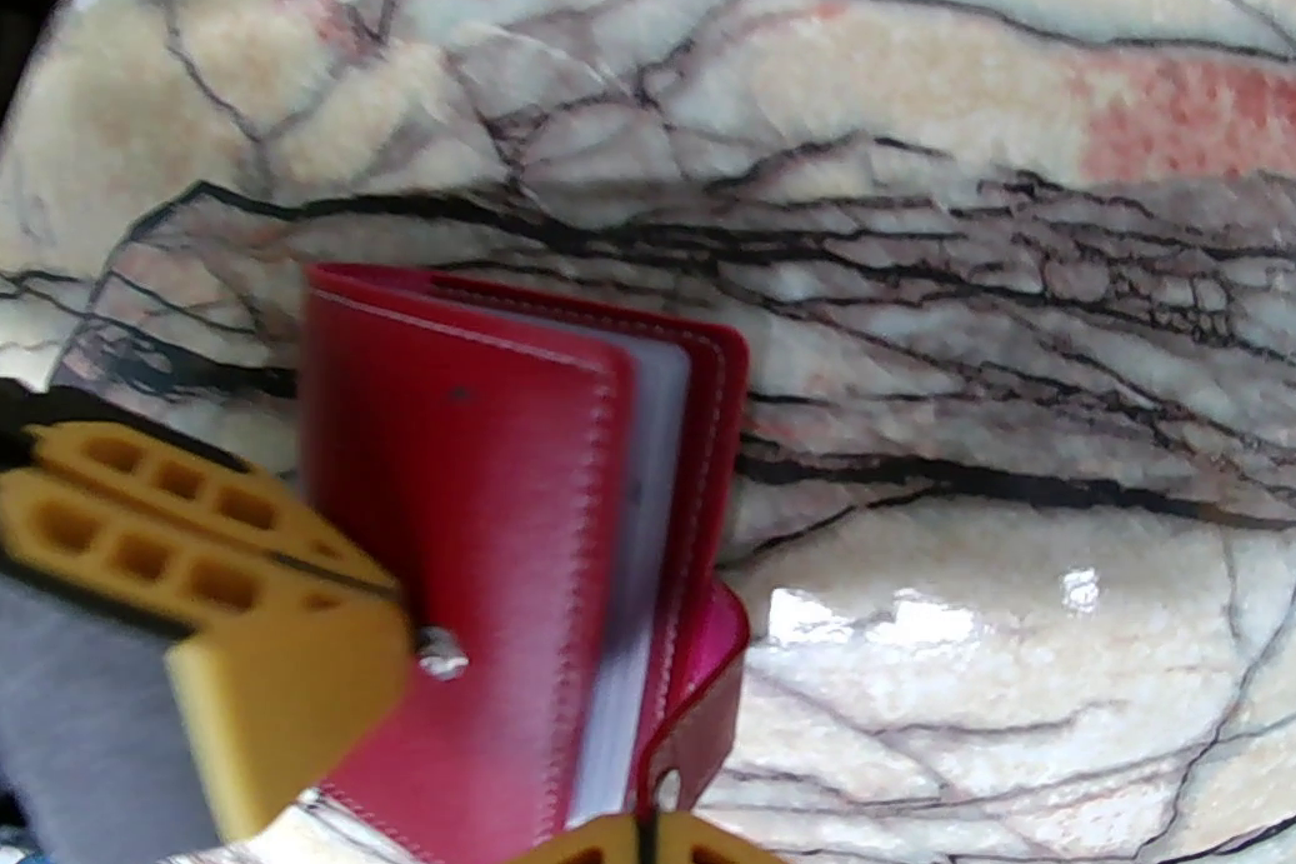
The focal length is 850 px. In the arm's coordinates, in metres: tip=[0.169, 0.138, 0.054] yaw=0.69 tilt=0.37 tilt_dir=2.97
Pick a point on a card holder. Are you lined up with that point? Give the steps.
Card holder: pixel (460, 430)
Where the gripper would land: (687, 744)
Error right in the image ≈ -0.034 m
Error up in the image ≈ 0.036 m
Image right, in the arm's axes = (cos(yaw), sin(yaw)) = (cos(0.69), sin(0.69)) = (0.771, 0.637)
Image up, in the arm's axes = (-sin(yaw), cos(yaw)) = (-0.637, 0.771)
Move = error right × image right + error up × image up = -0.034 × (0.771, 0.637) + 0.036 × (-0.637, 0.771) = (-0.049, 0.006) m
Target = tip + move = (0.169, 0.138) + (-0.049, 0.006) = (0.120, 0.144) m
Length of the move = √((-0.049)² + 0.006²) = 0.049 m
Lined up (within 0.02 m)? 0.049 ≥ 0.02, so no
